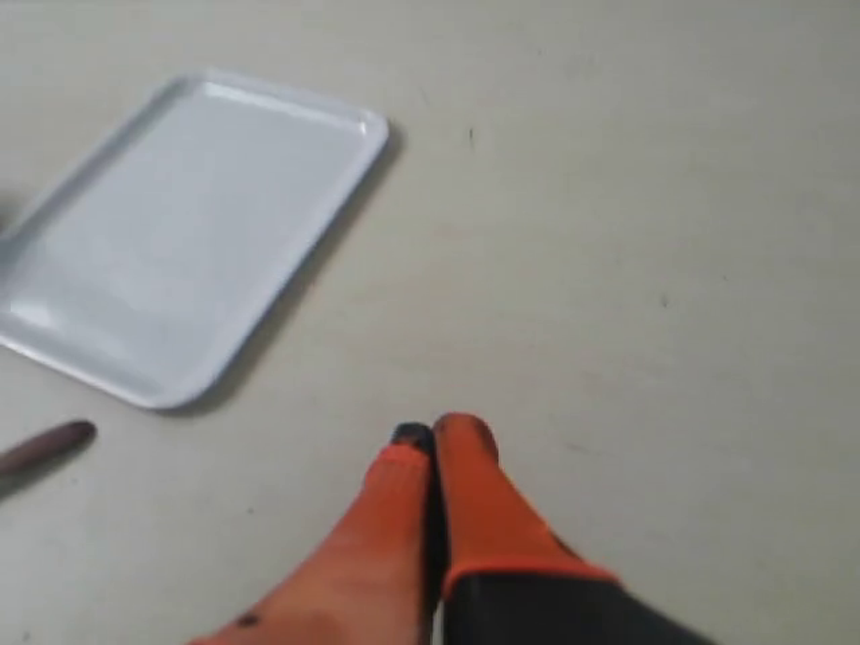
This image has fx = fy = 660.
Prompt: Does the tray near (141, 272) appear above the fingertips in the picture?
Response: yes

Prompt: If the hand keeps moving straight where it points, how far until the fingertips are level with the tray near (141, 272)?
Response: 12in

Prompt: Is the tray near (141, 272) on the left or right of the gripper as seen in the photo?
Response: left

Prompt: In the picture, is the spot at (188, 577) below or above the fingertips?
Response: below

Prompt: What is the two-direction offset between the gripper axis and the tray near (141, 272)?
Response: 7in left, 2in down

